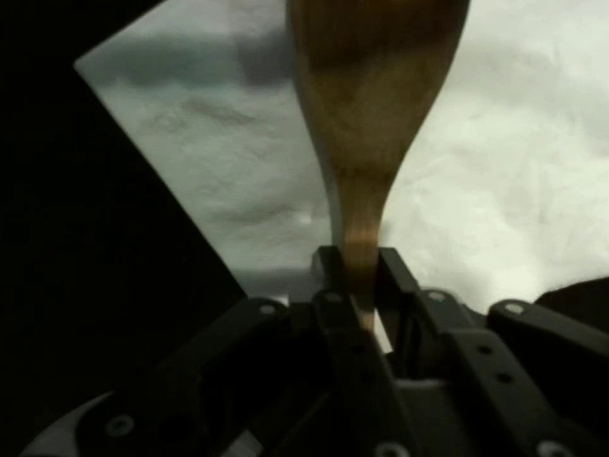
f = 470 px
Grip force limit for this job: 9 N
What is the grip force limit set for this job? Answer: 9 N
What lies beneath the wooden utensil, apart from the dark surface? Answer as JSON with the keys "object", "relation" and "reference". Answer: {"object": "white sheet", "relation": "under", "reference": "wooden utensil"}
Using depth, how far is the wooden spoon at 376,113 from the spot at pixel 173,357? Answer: 8.7 centimetres
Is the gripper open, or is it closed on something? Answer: The gripper is closed around the handle of a wooden utensil.
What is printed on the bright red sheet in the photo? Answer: The sheet is white, not bright red, and no print can be seen on it.
